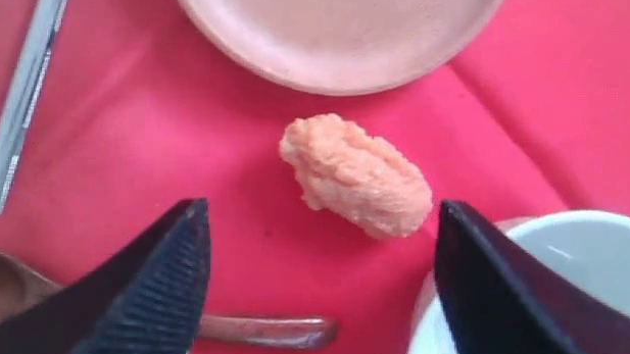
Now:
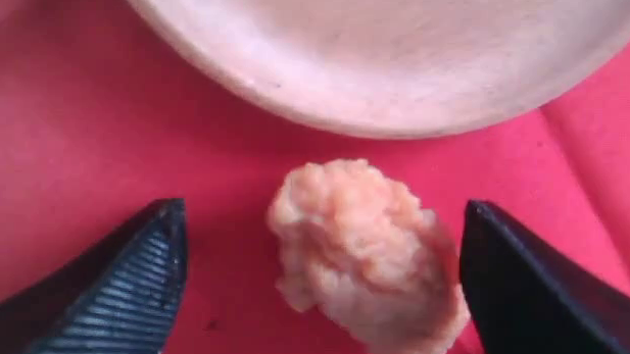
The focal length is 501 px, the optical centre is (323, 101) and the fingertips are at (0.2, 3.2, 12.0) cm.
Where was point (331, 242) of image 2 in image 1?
[313, 160]
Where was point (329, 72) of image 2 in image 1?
[315, 60]
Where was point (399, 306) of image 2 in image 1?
[362, 193]
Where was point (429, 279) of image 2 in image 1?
[379, 174]
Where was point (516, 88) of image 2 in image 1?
[426, 57]
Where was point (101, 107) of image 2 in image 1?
[190, 99]
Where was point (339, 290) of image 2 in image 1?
[325, 188]
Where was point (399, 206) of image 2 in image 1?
[353, 135]
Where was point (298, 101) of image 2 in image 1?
[298, 78]
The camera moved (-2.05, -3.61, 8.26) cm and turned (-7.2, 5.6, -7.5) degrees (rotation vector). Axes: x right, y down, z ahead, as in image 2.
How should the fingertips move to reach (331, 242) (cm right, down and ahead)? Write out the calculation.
Same point in image 1: (313, 160)
Lens distortion: small
With the camera's turn undone = (313, 160) rotated by (7.2, -5.6, 7.5) degrees = (261, 92)
Parallax in y = 92 − 242 = -150 px
Pixels from centre = 92 − 101 = -9 px
Depth = (focal length × move down − pixels from centre × move ahead) ÷ parallax = (501 × (-3.61) − (-9) × 8.26) ÷ (-150) = (-1808.61 − (-74.34)) ÷ (-150) = -1734.27 ÷ (-150) = 11.6 cm
Right of the camera = (x − centre x) × depth ÷ focal length = (331 − 323) × 11.6 ÷ 501 = 0.2 cm
Down from the camera = (y − centre y) × depth ÷ focal length = (242 − 101) × 11.6 ÷ 501 = 3.3 cm
From the fingertips = (right, down, depth) − fingertips = (0.2, 3.3, 11.6) − (0.2, 3.2, 12.0) = (0.0, 0.1, -0.4) cm
Between the fingers? yes
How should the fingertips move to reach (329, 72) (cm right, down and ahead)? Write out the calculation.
Same point in image 1: (315, 60)
Lens distortion: small
With the camera's turn undone = (315, 60) rotated by (7.2, -5.6, 7.5) degrees = (275, -9)
Parallax in y = -9 − 72 = -81 px
Pixels from centre = -9 − 101 = -110 px
Depth = (focal length × move down − pixels from centre × move ahead) ÷ parallax = (501 × (-3.61) − (-110) × 8.26) ÷ (-81) = (-1808.61 − (-908.6)) ÷ (-81) = -900.01 ÷ (-81) = 11.1 cm
Right of the camera = (x − centre x) × depth ÷ focal length = (329 − 323) × 11.1 ÷ 501 = 0.1 cm
Down from the camera = (y − centre y) × depth ÷ focal length = (72 − 101) × 11.1 ÷ 501 = -0.6 cm
From the fingertips = (right, down, depth) − fingertips = (0.1, -0.6, 11.1) − (0.2, 3.2, 12.0) = (-0.1, -3.8, -0.9) cm
Between the fingers? no
